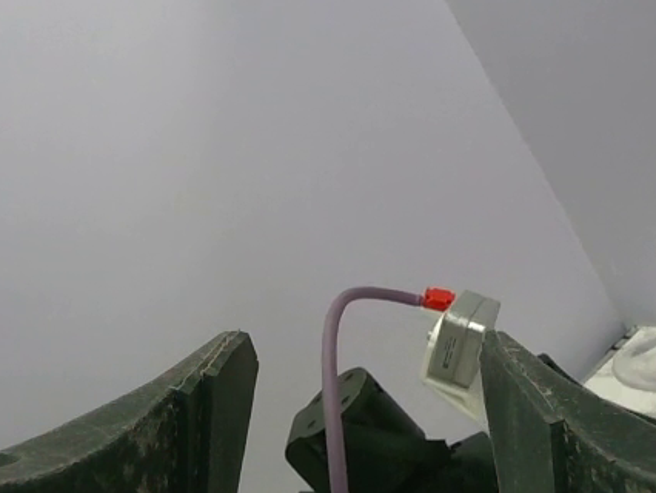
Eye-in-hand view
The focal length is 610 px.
Straight-line distance, point (307, 390) to point (48, 370)? (Unit: centimetres) Just the number.
31.3
What distance is there between point (572, 316) and point (550, 153)? (Unit: centimetres) Just the number.
27.3
Not the pixel distance, the real one: how far is point (230, 409) from point (530, 302)? (Unit: centimetres) Just the number.
88.2
Who's closer to the camera, point (499, 390) or point (550, 153)?
point (499, 390)
